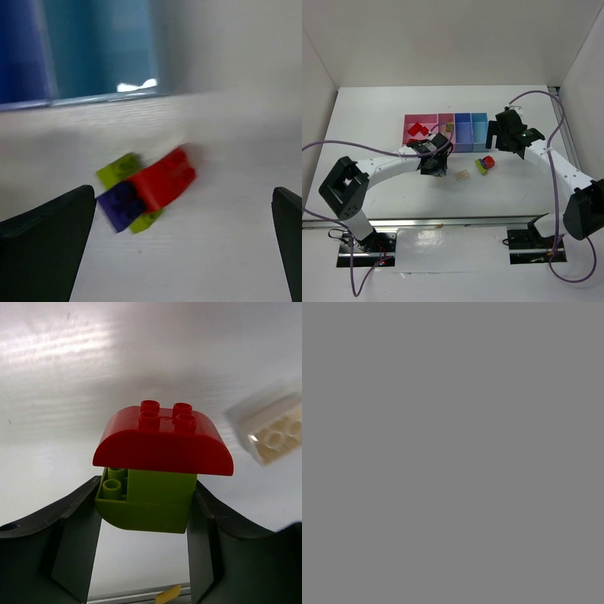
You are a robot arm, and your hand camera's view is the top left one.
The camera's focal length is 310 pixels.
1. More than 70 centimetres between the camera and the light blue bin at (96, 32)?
No.
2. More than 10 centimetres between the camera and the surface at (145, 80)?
Yes.
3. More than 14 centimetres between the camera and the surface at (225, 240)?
Yes.
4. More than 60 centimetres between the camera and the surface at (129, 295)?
No.
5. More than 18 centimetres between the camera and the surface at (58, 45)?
Yes.
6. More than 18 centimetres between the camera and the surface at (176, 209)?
Yes.
